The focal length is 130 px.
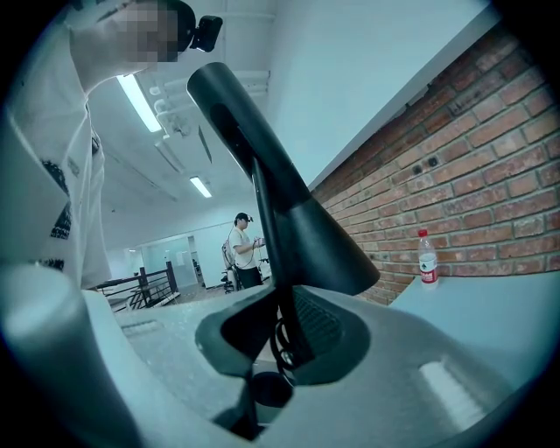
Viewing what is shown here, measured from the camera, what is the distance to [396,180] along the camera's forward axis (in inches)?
17.99

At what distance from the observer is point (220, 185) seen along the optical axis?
12.257 ft

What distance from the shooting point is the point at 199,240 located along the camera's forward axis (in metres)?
4.016

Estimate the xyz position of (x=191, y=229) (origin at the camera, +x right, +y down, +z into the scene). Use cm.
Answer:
(-312.1, 24.4, 399.1)

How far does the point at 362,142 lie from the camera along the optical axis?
1.660 ft

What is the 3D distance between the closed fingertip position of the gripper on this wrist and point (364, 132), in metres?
0.643

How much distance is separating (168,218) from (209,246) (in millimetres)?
1882

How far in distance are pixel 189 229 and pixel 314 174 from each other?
4.665 meters

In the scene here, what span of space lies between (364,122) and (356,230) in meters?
0.596

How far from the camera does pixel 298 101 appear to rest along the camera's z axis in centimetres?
72.0

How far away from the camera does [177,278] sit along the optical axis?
4.376 meters

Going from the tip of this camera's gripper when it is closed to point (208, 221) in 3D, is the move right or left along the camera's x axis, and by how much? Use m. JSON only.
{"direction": "left", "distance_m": 2.498}

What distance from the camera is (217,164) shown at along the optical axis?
282.8 cm

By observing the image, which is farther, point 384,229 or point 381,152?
point 384,229

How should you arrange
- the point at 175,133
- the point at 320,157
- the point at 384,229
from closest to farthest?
the point at 384,229
the point at 320,157
the point at 175,133

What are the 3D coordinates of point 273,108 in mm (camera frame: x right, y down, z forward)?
(-96, -1184, 1127)

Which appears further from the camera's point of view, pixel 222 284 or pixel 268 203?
pixel 222 284

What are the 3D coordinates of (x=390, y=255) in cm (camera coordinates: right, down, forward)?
(55.4, 16.7, 55.8)

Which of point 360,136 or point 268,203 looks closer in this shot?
point 268,203

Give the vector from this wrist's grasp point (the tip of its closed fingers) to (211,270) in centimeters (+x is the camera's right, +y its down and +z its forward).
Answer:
(-237.1, 156.0, 385.3)

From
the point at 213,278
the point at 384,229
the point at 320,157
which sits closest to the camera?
the point at 384,229

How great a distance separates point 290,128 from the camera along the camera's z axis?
952 millimetres

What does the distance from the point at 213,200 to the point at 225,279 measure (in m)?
2.667

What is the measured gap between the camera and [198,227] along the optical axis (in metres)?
4.051

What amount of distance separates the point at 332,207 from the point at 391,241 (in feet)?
1.567

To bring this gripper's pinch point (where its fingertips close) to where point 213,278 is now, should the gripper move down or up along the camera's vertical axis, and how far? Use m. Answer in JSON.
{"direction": "down", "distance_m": 1.830}

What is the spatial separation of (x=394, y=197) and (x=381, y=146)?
0.238 meters
